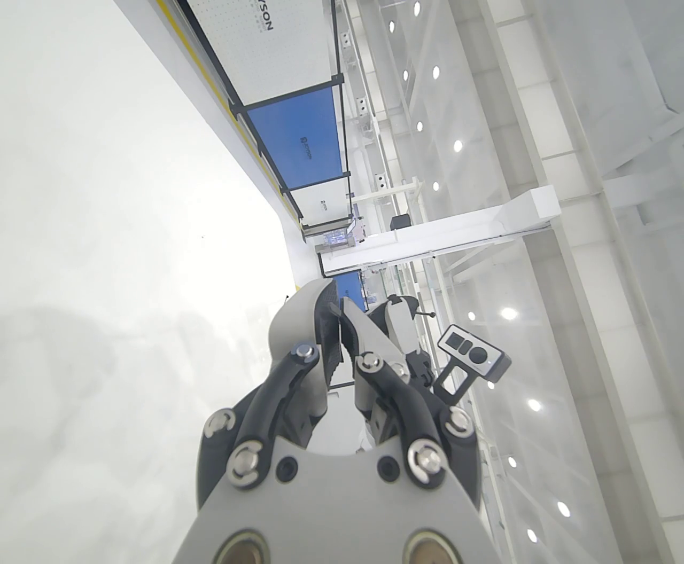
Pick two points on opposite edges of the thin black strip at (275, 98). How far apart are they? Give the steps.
Actual span ~ 84.5 cm
Opposite edges: (235, 111), (343, 77)
Span in the image = sqrt((343 - 235)**2 + (111 - 77)**2) = 113 px
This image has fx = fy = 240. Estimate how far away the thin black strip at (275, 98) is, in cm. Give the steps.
Depth = focal length * actual span / span in the image = 240 * 84.5 / 113 = 179.5 cm
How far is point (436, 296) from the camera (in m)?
4.681
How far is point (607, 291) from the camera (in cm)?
216.5
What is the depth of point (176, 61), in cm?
122.0
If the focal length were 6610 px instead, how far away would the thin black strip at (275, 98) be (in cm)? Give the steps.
Depth = focal length * actual span / span in the image = 6610 * 84.5 / 113 = 4942.9 cm
